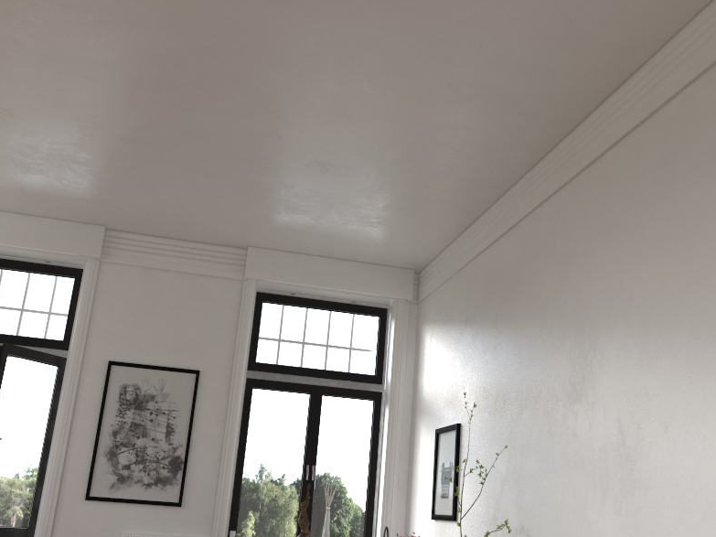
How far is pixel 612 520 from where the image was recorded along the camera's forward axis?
14.3 ft

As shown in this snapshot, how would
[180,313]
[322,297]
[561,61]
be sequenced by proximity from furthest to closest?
[322,297], [180,313], [561,61]

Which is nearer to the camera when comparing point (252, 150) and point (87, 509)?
point (252, 150)

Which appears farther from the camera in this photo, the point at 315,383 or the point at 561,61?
the point at 315,383

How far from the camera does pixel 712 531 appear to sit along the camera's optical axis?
11.6 feet

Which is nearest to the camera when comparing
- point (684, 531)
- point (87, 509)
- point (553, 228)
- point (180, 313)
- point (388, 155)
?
point (684, 531)

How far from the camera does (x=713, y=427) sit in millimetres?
3626

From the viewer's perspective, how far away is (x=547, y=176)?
5831mm

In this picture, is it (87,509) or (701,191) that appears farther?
(87,509)

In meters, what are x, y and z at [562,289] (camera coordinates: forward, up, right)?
(5.38, -0.14, 1.37)

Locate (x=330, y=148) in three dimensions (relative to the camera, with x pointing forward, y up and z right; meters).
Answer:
(6.12, 0.90, -0.21)

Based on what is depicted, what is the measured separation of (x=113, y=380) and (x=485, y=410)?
3.75 m

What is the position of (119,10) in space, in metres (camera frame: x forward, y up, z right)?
(4.62, 1.45, -1.34)

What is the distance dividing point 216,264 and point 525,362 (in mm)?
3875

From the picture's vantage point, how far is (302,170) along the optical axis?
655 cm

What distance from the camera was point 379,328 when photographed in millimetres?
9042

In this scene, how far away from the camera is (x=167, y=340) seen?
27.1ft

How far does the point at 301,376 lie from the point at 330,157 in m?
3.19

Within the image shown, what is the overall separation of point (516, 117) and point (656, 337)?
1900mm

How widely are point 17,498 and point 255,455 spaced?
88.5 inches

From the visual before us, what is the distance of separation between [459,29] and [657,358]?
2.08 m

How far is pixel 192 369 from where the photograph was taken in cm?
823

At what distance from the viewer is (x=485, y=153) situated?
19.6 ft
